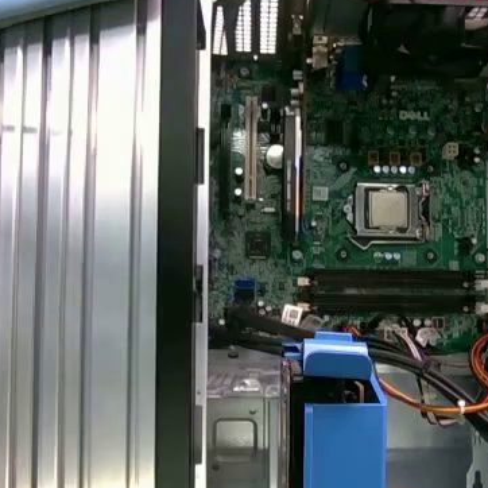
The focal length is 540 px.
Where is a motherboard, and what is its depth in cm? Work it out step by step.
Pixel: (351, 185)
Opposite edges: (347, 321), (351, 46)
Apparent size = sqrt((351 - 347)^2 + (321 - 46)^2) = 275 px
Physical size ≈ 22.0 cm
Distance from the camera = focal length * physical size / apparent size = 540 * 22.0 / 275 = 43.2 cm
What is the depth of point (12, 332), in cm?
44.4
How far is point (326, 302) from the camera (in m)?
0.439
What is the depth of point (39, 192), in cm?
45.0
